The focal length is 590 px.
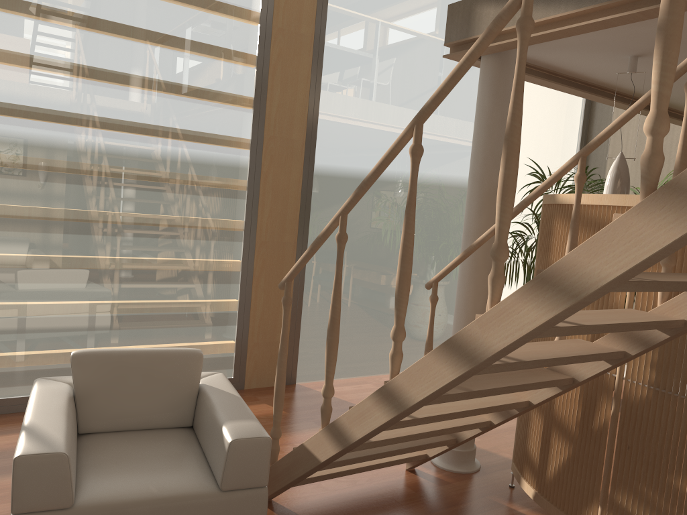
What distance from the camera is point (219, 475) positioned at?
7.40ft

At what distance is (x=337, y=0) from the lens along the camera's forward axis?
4693 mm

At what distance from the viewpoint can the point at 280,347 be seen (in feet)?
9.24

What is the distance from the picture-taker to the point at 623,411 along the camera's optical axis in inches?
99.5

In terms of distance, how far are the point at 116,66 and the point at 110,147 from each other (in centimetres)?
52

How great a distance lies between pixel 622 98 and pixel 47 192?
159 inches

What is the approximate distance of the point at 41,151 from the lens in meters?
3.67

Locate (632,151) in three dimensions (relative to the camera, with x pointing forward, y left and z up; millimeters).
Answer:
(6141, -2981, 1098)

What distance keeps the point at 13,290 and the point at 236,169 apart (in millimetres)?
1670

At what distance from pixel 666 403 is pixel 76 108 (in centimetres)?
361

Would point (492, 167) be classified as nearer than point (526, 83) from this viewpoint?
Yes

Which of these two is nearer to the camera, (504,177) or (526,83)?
(504,177)

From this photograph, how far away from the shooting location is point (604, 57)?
345 centimetres

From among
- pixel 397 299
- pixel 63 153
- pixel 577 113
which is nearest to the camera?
pixel 397 299

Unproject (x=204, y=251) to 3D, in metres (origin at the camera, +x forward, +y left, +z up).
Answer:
(4.32, 1.01, 0.05)

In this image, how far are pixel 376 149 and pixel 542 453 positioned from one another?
2.93m

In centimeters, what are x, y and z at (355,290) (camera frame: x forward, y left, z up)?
(512, -10, -29)

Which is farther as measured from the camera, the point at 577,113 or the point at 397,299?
the point at 577,113

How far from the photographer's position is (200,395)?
276 centimetres

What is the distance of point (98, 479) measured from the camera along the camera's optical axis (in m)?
2.21

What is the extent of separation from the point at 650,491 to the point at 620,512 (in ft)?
0.58

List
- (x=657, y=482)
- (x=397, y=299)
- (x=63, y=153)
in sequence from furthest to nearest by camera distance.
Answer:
(x=63, y=153)
(x=657, y=482)
(x=397, y=299)

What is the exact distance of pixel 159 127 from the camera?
159 inches
